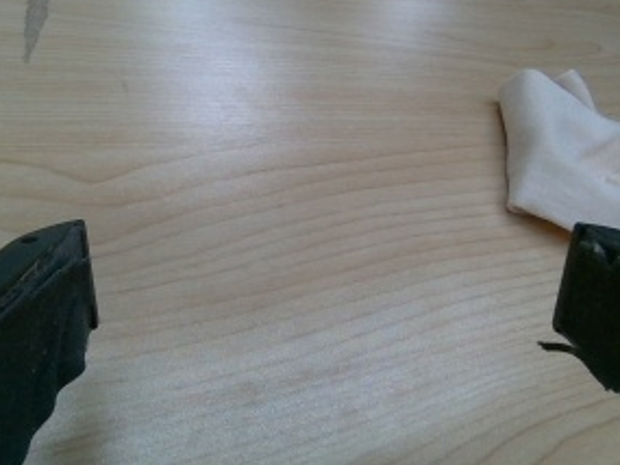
Question: Where along the depth axis is the spot at pixel (479, 88), counting from the camera, in centimetres?
Answer: 24.7 cm

Question: Has the spot at pixel (170, 70) got more than 30 cm of space between it and the camera? Yes or no?
Answer: no

Question: Which of the spot at pixel (179, 363) and the spot at pixel (386, 283) is the camera farther from?
Answer: the spot at pixel (386, 283)

